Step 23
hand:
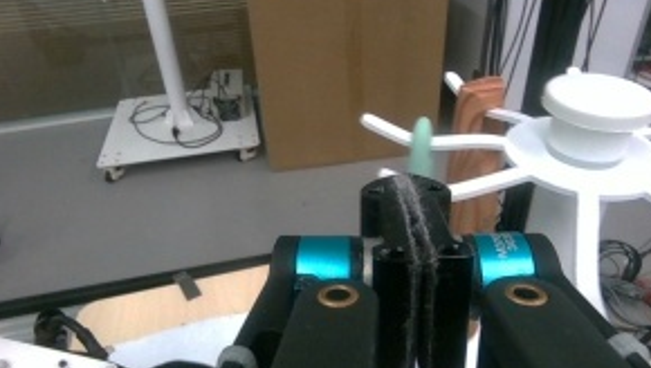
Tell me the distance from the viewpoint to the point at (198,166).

Approximately 2.14 m.

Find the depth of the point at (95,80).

Approximately 2.50 m.

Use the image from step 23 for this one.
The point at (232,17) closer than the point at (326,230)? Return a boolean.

False

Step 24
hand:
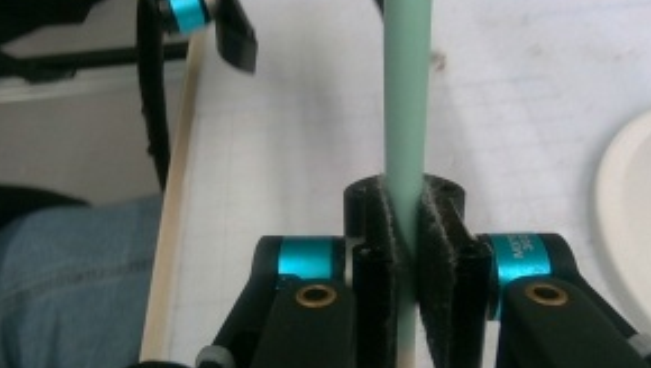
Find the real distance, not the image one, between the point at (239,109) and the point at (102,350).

Approximately 0.18 m.

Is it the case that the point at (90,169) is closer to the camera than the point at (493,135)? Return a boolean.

False

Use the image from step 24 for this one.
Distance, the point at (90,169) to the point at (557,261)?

Approximately 1.29 m.

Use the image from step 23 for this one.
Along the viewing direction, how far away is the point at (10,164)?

Approximately 2.25 m.

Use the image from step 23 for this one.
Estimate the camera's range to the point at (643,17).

Approximately 2.10 m.

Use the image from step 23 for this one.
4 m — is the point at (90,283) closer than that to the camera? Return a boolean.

True

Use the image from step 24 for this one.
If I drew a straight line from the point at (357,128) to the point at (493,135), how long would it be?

Approximately 0.08 m.

